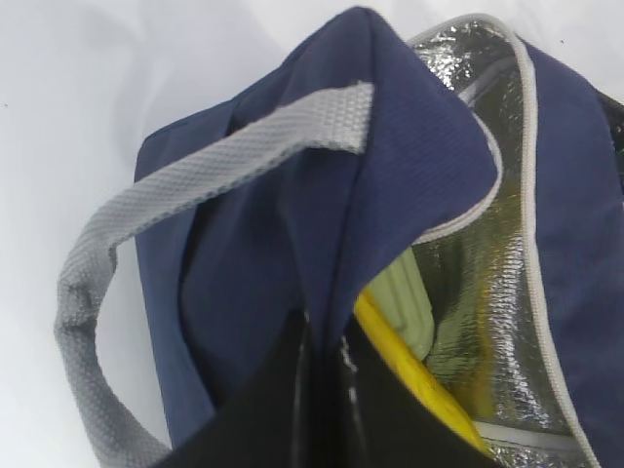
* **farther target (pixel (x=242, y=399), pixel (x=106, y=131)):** Pixel (x=106, y=131)
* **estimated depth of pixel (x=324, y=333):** 10.1 centimeters
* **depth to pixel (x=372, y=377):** 8.5 centimeters
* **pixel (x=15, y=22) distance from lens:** 29.8 centimeters
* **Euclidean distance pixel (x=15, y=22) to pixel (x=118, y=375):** 22.5 centimeters
